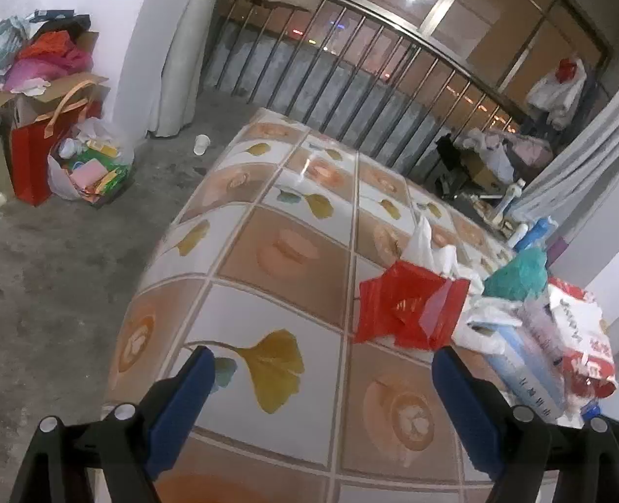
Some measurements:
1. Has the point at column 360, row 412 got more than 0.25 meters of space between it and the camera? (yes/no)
no
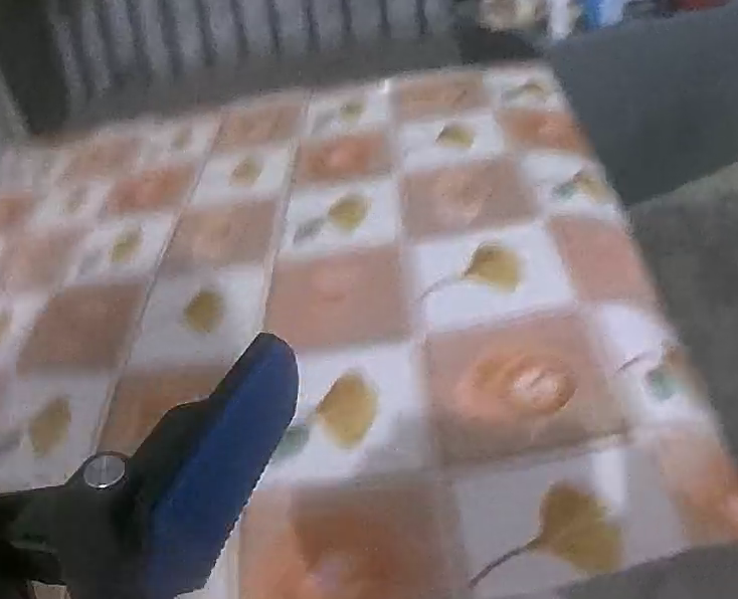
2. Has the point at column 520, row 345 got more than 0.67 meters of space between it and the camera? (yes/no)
no
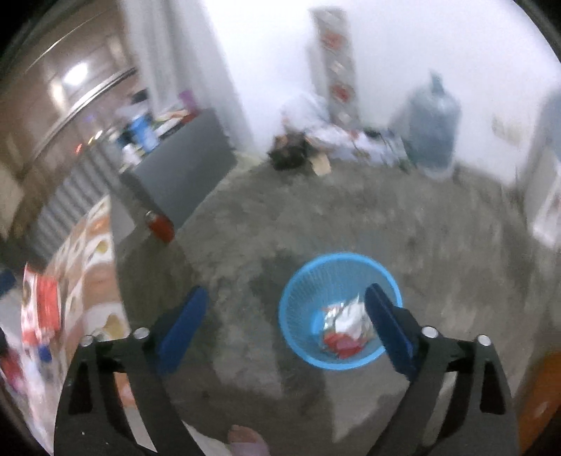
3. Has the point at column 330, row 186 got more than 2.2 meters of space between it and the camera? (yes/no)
no
